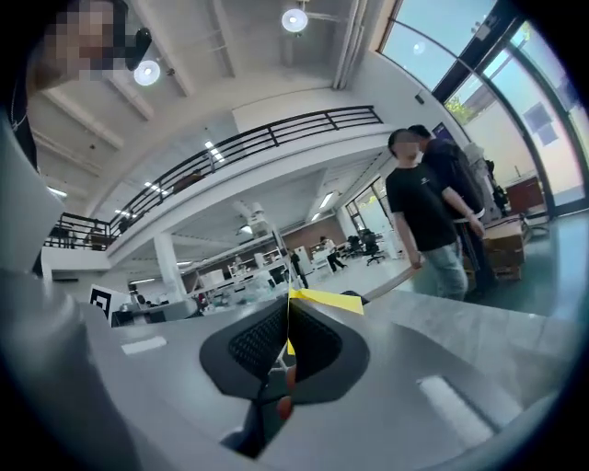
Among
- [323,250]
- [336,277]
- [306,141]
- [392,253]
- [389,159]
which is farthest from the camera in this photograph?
[323,250]

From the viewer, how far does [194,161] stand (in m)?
2.434

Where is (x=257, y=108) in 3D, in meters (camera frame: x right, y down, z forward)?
(-0.817, -2.938, 2.657)

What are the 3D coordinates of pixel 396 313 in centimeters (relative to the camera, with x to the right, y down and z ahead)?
(53.0, 41.9, 54.4)

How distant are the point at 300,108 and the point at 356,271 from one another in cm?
484.8

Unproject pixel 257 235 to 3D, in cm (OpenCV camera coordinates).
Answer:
(-51.7, 7.0, 207.5)

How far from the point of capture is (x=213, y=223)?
10.856 ft

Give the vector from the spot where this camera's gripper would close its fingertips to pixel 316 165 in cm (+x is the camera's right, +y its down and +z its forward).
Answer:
(40.6, -110.4, 199.7)

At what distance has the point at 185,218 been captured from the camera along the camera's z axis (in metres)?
2.002

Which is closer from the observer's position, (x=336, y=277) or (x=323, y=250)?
(x=336, y=277)

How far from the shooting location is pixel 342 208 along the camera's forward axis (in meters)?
5.863

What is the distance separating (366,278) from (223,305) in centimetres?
338.8

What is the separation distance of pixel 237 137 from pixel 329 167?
188.2 cm

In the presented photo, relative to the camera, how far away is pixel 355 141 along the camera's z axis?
2.106 m

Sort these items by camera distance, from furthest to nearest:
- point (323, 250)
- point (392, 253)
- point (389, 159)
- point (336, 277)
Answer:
point (323, 250), point (336, 277), point (392, 253), point (389, 159)

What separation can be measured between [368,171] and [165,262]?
5504 millimetres

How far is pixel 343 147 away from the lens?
2089 mm

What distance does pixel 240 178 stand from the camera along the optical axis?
80.26 inches

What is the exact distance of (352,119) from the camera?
2.434m

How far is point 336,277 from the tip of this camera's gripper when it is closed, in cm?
494.5

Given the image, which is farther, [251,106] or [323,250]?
[323,250]

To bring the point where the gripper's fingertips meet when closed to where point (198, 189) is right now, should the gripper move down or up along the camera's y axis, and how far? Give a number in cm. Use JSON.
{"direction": "up", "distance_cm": 71.5}

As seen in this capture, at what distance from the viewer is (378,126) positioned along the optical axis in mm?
2077

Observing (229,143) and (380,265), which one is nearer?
(229,143)

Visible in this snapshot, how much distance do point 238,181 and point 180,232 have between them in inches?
90.24

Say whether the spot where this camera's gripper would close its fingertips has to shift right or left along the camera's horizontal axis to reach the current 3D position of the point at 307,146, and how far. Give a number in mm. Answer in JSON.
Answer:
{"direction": "right", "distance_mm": 269}

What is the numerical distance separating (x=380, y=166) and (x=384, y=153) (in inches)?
19.17
